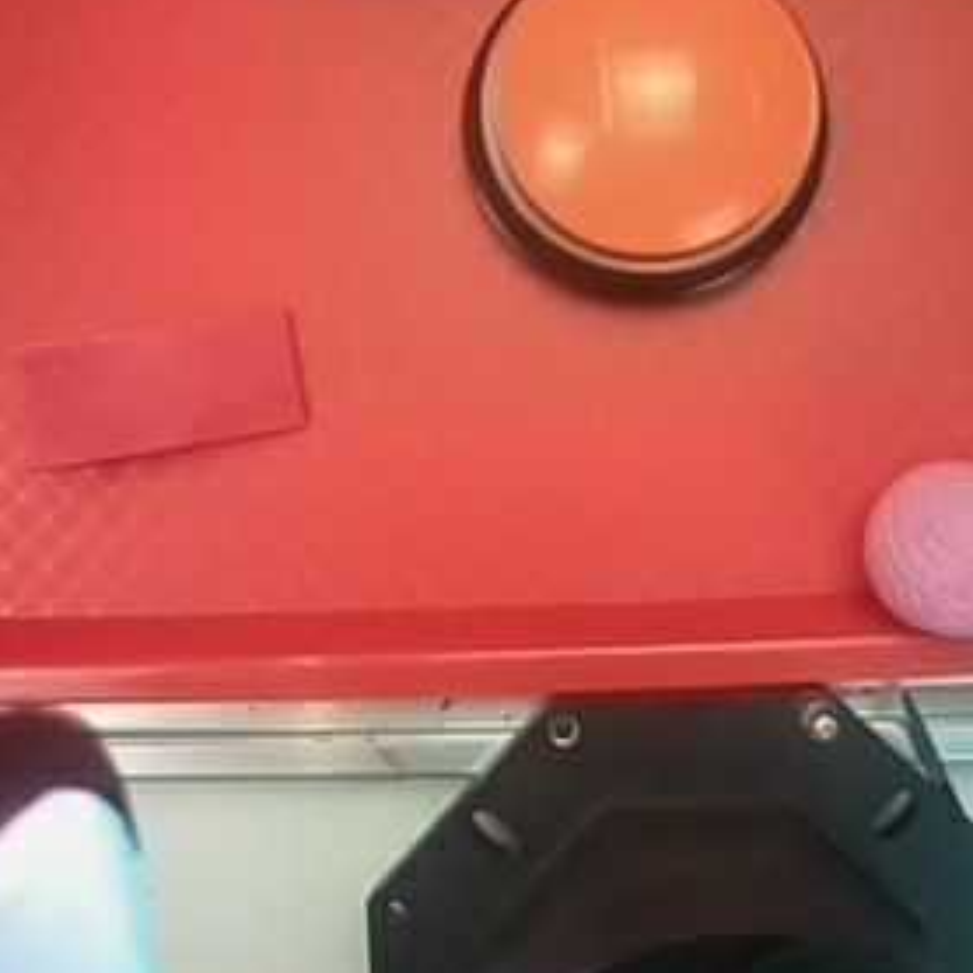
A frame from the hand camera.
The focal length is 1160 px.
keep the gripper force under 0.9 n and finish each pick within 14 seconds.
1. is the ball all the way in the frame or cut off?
cut off at the right edge
2. In the real world, how wide is the block at (159,386)?
About 32 millimeters
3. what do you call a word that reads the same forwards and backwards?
it's called a palindrome, like 'level'.
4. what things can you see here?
a big orange dome button, a flat reddish rectangular piece, a pink dimpled ball, a red surface and some black gripper hardware.
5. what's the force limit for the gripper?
under 0.9 n
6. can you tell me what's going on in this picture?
it's a close view of a red surface with an orange button, a reddish rectangle and a pink ball on it, with black hardware along the bottom.
